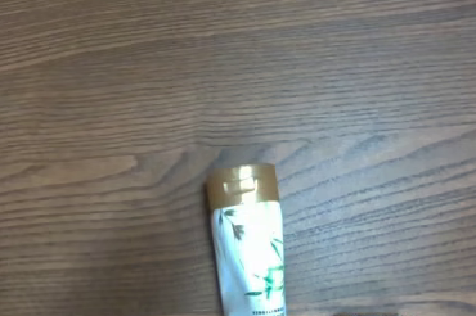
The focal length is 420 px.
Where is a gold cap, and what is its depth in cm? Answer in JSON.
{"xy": [243, 184], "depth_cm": 26.8}
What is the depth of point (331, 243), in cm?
30.7
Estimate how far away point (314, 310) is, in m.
0.305
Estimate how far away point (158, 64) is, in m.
0.325
